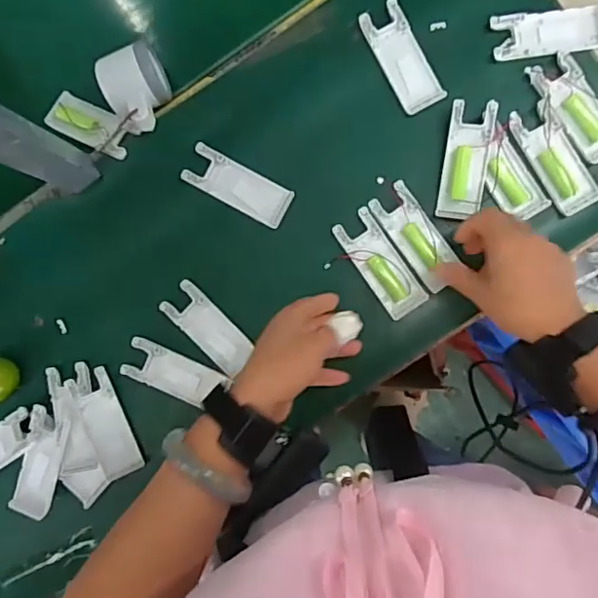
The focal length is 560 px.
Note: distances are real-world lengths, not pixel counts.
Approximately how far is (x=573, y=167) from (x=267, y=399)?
35.8 centimetres

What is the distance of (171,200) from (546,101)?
0.36 meters

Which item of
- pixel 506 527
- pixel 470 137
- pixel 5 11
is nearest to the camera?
pixel 506 527

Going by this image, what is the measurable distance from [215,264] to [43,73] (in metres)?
0.40

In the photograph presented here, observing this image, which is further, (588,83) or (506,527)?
(588,83)

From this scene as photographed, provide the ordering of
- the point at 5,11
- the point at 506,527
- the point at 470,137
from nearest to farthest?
the point at 506,527 < the point at 470,137 < the point at 5,11

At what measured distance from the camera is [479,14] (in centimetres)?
52.9

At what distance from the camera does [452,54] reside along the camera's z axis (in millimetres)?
529

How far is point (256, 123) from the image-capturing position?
1.765 ft

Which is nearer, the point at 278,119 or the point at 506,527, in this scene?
the point at 506,527

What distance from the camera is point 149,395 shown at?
1.859 ft

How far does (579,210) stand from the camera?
52.0cm

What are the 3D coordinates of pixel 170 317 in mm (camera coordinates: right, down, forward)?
(-125, 18, 543)

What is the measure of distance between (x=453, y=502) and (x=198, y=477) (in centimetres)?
17.9

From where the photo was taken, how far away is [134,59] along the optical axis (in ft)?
1.69

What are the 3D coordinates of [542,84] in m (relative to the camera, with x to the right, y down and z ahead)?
(0.227, -0.200, 0.520)

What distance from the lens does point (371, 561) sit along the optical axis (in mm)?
270

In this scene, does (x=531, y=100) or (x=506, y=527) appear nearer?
(x=506, y=527)

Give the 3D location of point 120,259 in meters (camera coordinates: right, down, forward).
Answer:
(-0.177, -0.039, 0.554)

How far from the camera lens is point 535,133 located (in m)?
0.52

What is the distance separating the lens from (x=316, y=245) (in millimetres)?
536

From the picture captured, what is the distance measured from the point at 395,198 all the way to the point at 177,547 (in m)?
0.35

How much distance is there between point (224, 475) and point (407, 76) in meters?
0.40
